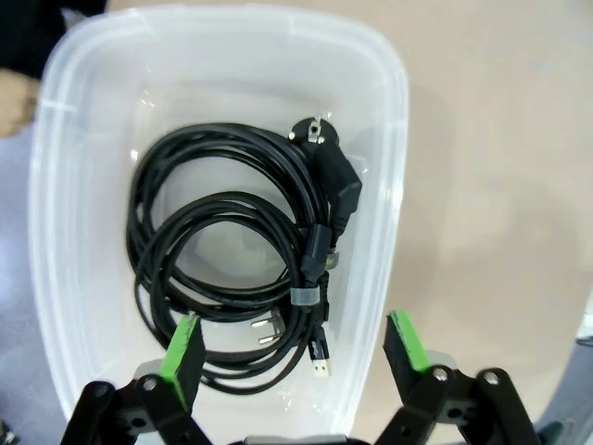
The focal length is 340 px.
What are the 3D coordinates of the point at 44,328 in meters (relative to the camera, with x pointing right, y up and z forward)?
(-0.170, -0.068, 0.174)

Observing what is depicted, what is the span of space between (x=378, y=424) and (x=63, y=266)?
1.121 feet

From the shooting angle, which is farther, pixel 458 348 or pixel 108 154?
pixel 458 348

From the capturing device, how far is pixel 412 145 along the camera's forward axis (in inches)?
10.70

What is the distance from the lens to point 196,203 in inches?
8.86

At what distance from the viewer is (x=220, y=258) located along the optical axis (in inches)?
10.87

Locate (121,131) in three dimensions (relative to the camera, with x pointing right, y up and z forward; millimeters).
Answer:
(-139, 77, 237)

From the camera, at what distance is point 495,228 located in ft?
0.945

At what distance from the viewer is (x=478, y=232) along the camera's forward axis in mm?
288

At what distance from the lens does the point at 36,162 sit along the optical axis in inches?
6.13

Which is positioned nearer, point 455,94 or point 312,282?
point 312,282

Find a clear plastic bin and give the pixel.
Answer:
(65,307)

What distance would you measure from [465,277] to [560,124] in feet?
0.665

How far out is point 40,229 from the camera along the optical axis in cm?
16.7

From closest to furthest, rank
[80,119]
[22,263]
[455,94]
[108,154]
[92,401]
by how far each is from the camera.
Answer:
[92,401] < [80,119] < [108,154] < [455,94] < [22,263]

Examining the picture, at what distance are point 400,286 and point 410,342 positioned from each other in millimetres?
191

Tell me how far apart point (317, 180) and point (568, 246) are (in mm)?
316

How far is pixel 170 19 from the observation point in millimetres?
146
